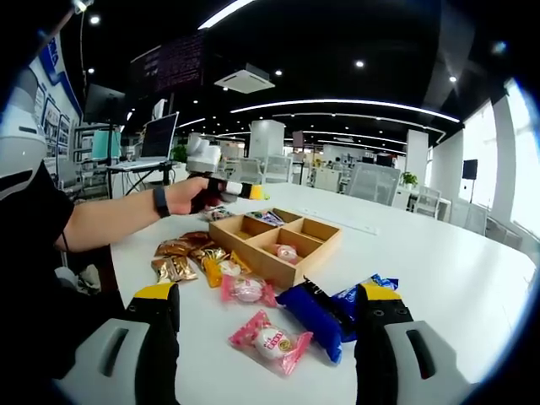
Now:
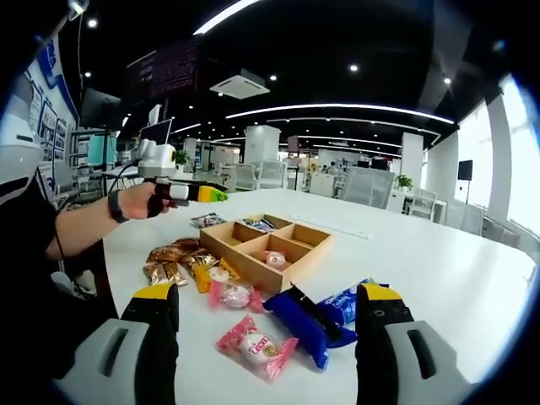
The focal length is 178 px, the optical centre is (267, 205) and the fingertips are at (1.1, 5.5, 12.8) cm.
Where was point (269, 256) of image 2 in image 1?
[280, 250]
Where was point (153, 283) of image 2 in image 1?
[161, 278]
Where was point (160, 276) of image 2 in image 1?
[169, 270]
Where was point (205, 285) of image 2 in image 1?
[216, 279]
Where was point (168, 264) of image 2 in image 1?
[177, 258]
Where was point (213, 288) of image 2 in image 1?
[225, 282]
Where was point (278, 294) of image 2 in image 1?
[292, 288]
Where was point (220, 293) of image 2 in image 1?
[232, 287]
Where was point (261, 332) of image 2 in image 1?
[275, 326]
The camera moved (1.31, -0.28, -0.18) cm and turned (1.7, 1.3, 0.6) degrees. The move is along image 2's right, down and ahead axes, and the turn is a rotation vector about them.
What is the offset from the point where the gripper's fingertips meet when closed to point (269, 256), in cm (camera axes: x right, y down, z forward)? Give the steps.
Same point in image 1: (280, 250)
Lens distortion: small
Corrected for the turn = (280, 250) rotated by (-1.7, -1.3, -0.6) degrees = (277, 255)
Parallax in x = 277 - 269 = 8 px, too small to triangulate
Estimated depth: about 29.2 cm
Right of the camera: about 0.3 cm
Down from the camera: about 8.7 cm
Offset = (right, down, depth) - fingertips = (0.3, 8.7, 29.2) - (1.1, 5.5, 12.8) = (-0.8, 3.2, 16.4) cm
Between the fingers? no
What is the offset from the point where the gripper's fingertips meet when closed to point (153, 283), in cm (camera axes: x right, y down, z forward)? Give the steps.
Same point in image 1: (161, 278)
Lens distortion: too large to triangulate
Estimated depth: about 20.5 cm
Right of the camera: about -17.0 cm
Down from the camera: about 11.7 cm
Offset = (right, down, depth) - fingertips = (-17.0, 11.7, 20.5) - (1.1, 5.5, 12.8) = (-18.1, 6.2, 7.7) cm
Between the fingers? no
